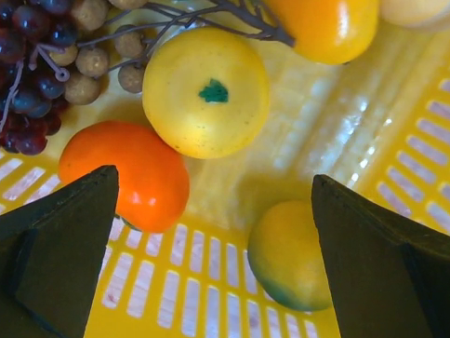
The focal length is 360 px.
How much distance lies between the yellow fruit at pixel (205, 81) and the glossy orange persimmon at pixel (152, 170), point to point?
0.064 meters.
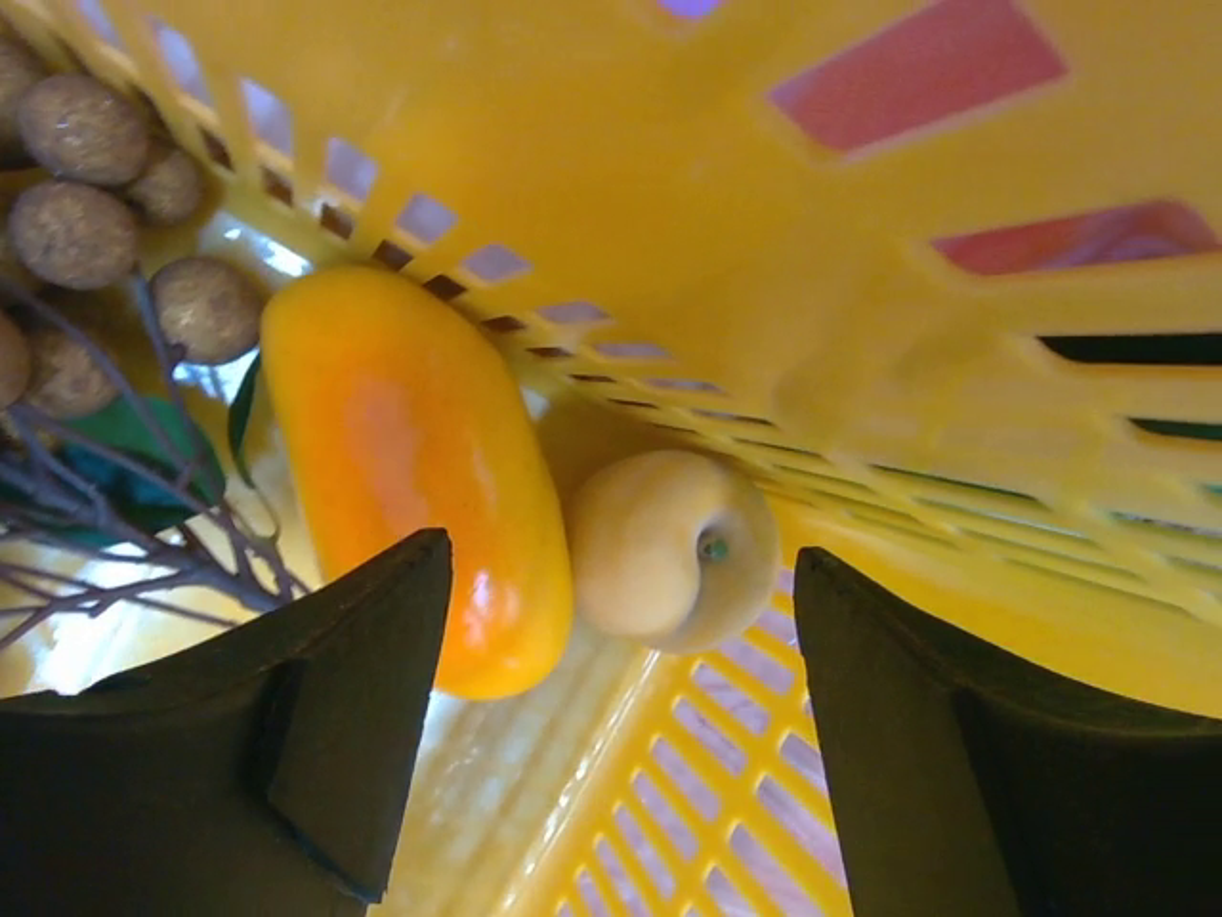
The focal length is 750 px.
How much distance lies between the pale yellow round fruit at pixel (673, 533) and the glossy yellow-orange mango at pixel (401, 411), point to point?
0.079 meters.
